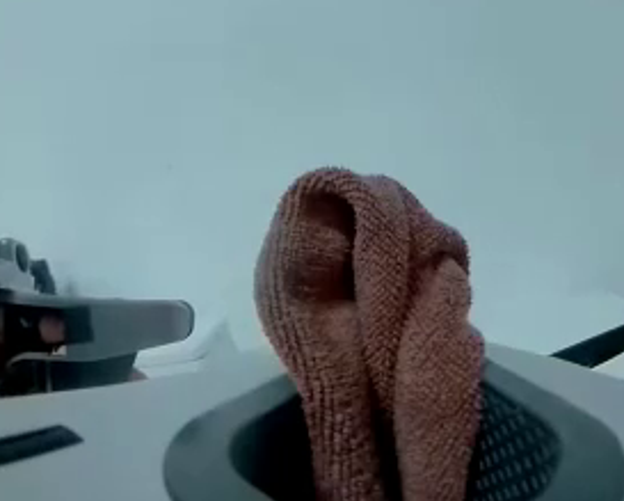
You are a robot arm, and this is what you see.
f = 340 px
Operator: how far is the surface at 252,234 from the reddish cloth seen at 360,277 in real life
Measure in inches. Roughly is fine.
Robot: 28 inches
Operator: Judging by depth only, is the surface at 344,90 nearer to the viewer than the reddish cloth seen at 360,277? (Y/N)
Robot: N
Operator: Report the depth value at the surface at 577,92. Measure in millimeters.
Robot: 535 millimeters
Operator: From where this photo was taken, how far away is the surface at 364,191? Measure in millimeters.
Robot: 86 millimeters
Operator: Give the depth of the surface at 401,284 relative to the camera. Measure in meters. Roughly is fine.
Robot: 0.08 meters
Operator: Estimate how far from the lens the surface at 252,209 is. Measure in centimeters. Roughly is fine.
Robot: 76 centimeters
